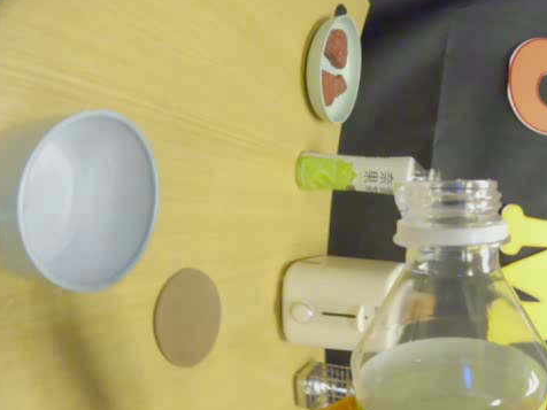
### How far is the round brown coaster at (189, 316) from where the picture was taken?
A. 69.3 cm
B. 36.2 cm
B

### How far is the bottle at (452, 380) from where the picture was taken?
A. 82.1 cm
B. 8.0 cm
C. 37.7 cm
D. 17.3 cm
B

### How far is the point at (299, 156) from where the picture was taken?
A. 99.9 cm
B. 56.9 cm
C. 175.5 cm
B

### How far is the point at (422, 263) from where the picture was taken?
A. 10.0 cm
B. 4.8 cm
C. 14.4 cm
D. 7.0 cm
A

### How far is the point at (387, 154) from where the picture was taken?
A. 34.6 cm
B. 73.0 cm
B

